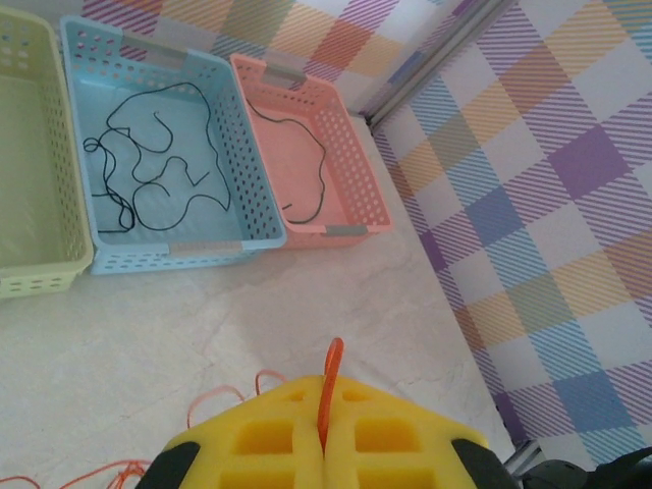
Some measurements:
Estimate the distance from the camera to the spot at (449, 248).
Answer: 82.8 centimeters.
Estimate how far from the lens the spot at (410, 54) is.
Answer: 79.4 centimeters.
Which sits in front relative to the camera, the spot at (61, 411) or the spot at (544, 129)?
Answer: The spot at (61, 411).
What's the distance between the spot at (124, 130) and the spot at (263, 36)?
Answer: 27.1 centimeters.
From the camera's point of view, is the spot at (263, 36) or the spot at (124, 130) farther away?
Answer: The spot at (263, 36).
What distance is the spot at (528, 296) from the camera at?
Answer: 71.7 centimeters.
How far from the spot at (410, 54) is the spot at (544, 129)?
Answer: 29.8 centimeters.
